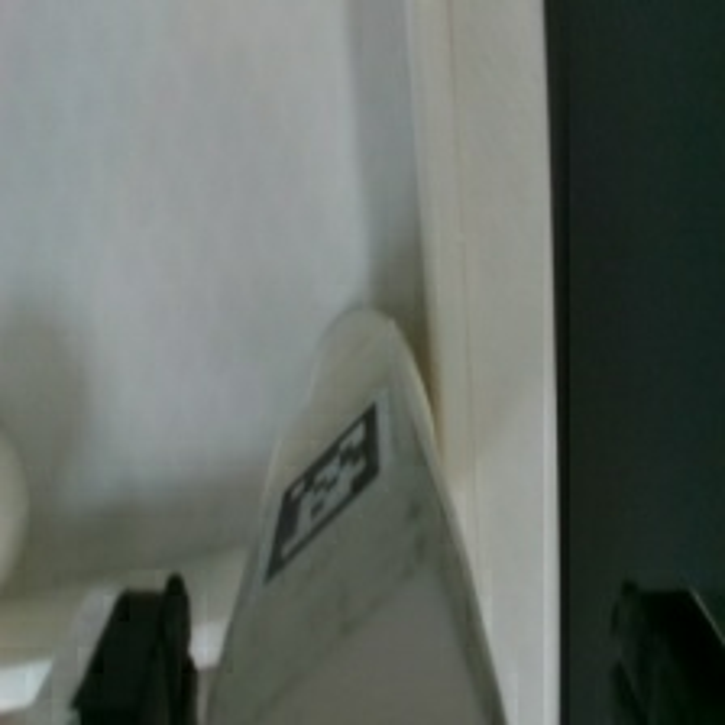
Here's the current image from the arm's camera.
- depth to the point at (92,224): 13.9 cm
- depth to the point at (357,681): 5.6 cm
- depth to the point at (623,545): 15.9 cm
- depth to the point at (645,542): 15.9 cm
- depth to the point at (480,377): 12.1 cm
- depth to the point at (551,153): 14.3 cm
